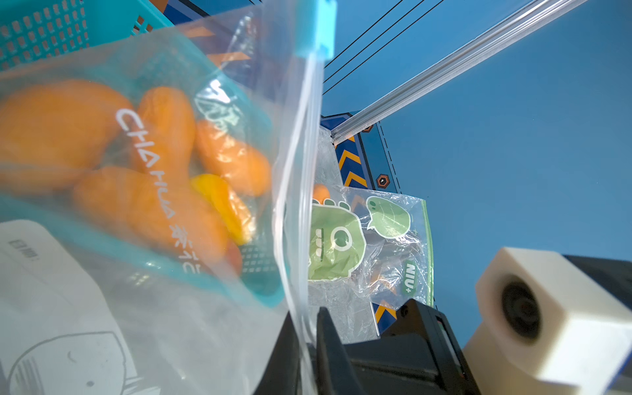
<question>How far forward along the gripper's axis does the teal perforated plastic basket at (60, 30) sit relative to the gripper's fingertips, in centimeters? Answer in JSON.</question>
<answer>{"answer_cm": 21.6}</answer>
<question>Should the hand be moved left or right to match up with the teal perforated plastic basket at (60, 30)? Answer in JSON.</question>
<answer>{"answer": "left"}</answer>
